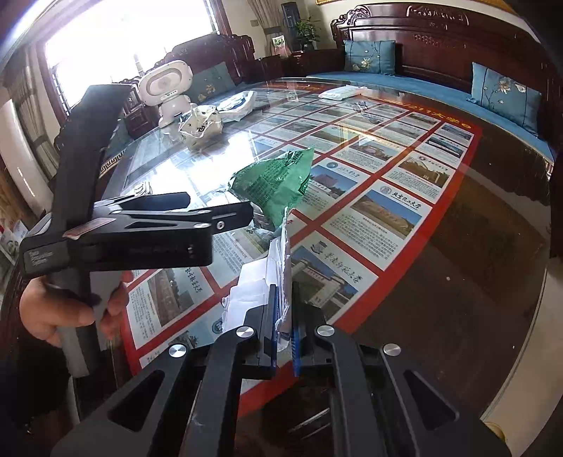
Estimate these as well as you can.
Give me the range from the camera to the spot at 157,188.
about 336 millimeters
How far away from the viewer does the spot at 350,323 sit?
about 131 millimeters
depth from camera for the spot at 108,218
about 97 millimeters
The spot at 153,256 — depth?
about 86 millimeters
